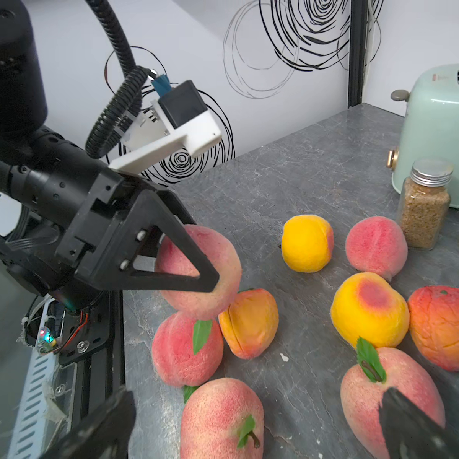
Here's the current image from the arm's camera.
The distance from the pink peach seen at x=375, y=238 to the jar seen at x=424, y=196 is 7.8 cm.
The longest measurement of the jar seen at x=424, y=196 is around 11.5 cm.
